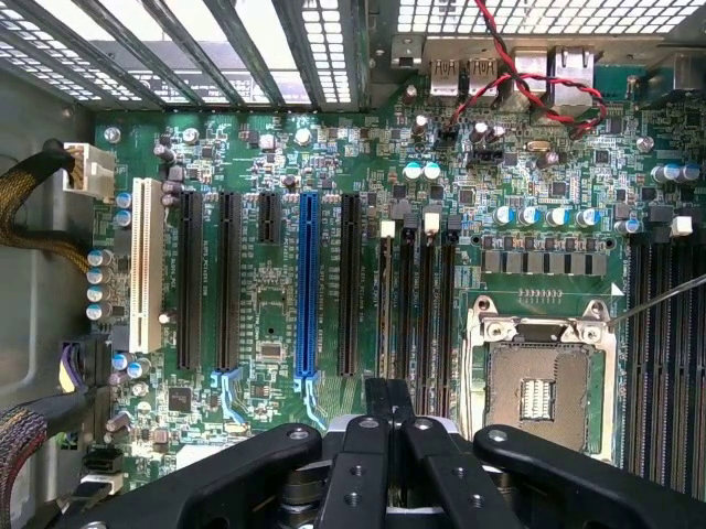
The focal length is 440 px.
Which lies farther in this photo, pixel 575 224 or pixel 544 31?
pixel 575 224

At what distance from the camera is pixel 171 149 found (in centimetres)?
22.4

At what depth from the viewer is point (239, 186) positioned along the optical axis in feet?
0.73

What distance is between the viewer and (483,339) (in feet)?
0.70

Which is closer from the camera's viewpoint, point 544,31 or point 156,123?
point 544,31

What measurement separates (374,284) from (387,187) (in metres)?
0.05

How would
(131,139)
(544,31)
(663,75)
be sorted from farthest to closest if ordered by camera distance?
(131,139) → (663,75) → (544,31)

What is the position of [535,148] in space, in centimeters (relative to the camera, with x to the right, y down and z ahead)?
(9.1, -6.0, 21.4)

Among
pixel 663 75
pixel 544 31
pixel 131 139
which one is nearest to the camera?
pixel 544 31

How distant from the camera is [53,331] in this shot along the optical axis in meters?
0.21

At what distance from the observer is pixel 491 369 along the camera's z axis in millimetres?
216

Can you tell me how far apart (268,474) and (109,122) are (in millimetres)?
209

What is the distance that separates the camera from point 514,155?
21.6 centimetres

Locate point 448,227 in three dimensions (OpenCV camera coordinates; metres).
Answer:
(0.044, -0.019, 0.198)

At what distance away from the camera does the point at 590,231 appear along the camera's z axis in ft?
0.71

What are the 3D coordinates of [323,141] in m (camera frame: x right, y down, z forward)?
(-0.015, -0.065, 0.221)

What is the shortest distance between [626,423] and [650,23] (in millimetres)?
182

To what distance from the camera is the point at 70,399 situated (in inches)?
6.55

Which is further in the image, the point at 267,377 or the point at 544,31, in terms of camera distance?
the point at 267,377

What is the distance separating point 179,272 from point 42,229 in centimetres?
6.5

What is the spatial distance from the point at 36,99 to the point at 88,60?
49 mm

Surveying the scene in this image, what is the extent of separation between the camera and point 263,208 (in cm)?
21.3

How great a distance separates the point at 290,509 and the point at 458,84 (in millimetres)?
190
